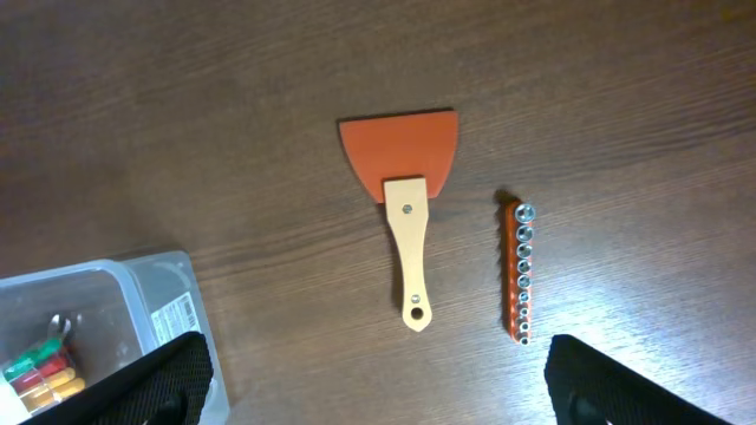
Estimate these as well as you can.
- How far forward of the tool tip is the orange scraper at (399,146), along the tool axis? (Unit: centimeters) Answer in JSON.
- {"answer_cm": 24.1}
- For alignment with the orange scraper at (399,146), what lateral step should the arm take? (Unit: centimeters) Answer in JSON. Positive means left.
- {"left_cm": -1.9}
